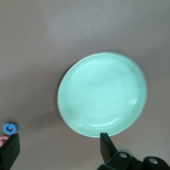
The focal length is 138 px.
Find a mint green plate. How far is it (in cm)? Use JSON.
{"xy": [102, 93], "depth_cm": 32.5}
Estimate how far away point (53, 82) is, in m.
0.316
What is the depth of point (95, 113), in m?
0.335
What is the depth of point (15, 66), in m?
0.304
